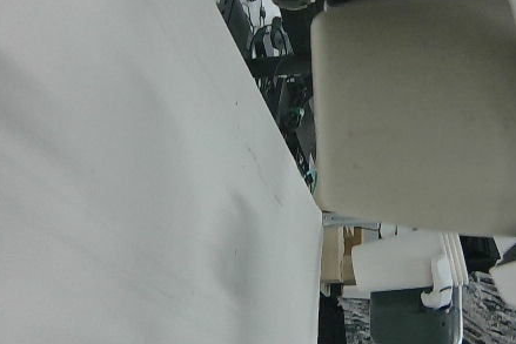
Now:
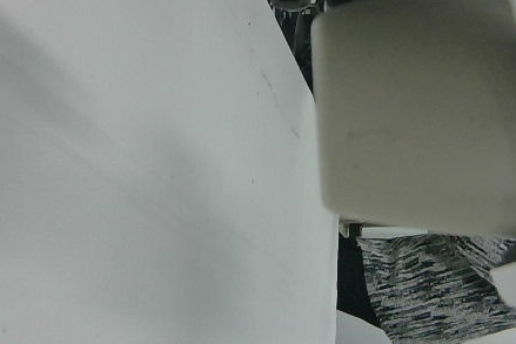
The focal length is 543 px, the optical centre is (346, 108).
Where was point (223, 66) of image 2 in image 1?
[212, 131]
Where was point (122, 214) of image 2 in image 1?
[115, 281]
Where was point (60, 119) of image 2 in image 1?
[63, 196]
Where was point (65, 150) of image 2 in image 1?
[66, 225]
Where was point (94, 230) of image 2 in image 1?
[89, 298]
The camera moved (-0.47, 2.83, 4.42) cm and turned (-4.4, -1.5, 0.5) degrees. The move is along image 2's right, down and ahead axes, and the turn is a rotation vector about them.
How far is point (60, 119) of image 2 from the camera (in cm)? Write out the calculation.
In image 1: (63, 196)
Lens distortion: small
With the camera's turn undone = (63, 196) rotated by (4.4, 1.5, -0.5) degrees = (84, 155)
Shift in y = 155 - 119 = 36 px
Pixels from centre = 155 - 108 = 47 px
Depth = (focal length * move down - pixels from centre * move ahead) / shift = (543 * 2.83 - 47 * 4.42) / 36 = (1536.69 - 207.74) / 36 = 1328.95 / 36 = 36.9 cm
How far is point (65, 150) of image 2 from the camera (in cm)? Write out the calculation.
In image 1: (66, 225)
Lens distortion: small
With the camera's turn undone = (66, 225) rotated by (4.4, 1.5, -0.5) degrees = (88, 183)
Shift in y = 183 - 150 = 33 px
Pixels from centre = 183 - 108 = 75 px
Depth = (focal length * move down - pixels from centre * move ahead) / shift = (543 * 2.83 - 75 * 4.42) / 33 = (1536.69 - 331.5) / 33 = 1205.19 / 33 = 36.5 cm
